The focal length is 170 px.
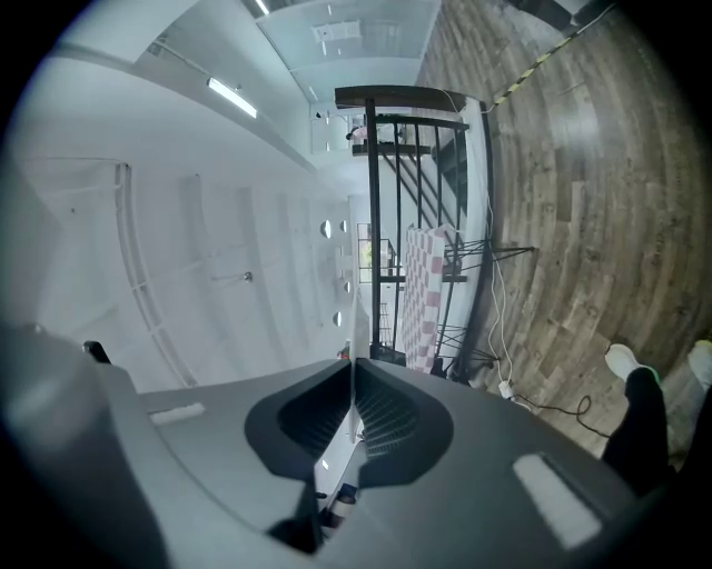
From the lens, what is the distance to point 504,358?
1.051m

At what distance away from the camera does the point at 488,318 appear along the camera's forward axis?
1309mm

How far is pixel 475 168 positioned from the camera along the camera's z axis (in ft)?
3.898

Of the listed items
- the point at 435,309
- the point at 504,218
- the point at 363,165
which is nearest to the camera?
the point at 435,309

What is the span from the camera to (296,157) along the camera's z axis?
239.5cm

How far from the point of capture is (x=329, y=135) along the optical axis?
3458 mm

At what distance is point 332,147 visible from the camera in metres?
3.567

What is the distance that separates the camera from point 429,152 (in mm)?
2345

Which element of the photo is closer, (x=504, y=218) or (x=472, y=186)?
(x=504, y=218)

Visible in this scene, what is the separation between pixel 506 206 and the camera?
1013 millimetres

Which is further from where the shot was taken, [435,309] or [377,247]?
[377,247]

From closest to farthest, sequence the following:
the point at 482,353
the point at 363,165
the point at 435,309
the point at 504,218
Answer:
1. the point at 435,309
2. the point at 504,218
3. the point at 482,353
4. the point at 363,165

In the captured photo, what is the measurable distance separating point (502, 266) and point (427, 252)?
2.850 ft

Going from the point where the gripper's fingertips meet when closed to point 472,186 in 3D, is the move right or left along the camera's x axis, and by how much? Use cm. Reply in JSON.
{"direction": "right", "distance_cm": 110.2}

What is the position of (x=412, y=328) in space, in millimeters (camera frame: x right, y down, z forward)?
(412, 366, 1217)

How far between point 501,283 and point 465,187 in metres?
1.018

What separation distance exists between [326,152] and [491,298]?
4.359 meters

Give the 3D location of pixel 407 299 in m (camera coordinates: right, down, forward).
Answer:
(0.424, 0.164, 1.392)

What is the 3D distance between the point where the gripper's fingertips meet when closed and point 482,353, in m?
1.783

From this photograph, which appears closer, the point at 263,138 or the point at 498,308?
the point at 498,308

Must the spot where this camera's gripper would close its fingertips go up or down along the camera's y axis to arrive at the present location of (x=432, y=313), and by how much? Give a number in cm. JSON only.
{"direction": "down", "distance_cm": 13.5}

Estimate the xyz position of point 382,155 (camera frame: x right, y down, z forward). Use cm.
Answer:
(41.9, -215.5, 249.1)

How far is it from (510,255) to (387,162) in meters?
2.447

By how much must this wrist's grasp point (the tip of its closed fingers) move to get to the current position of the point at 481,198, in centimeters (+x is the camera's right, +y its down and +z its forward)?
(109.2, -77.5, 109.5)

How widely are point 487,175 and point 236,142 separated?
2642 millimetres

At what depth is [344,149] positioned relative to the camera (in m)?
3.372

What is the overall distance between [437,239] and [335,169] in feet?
13.699
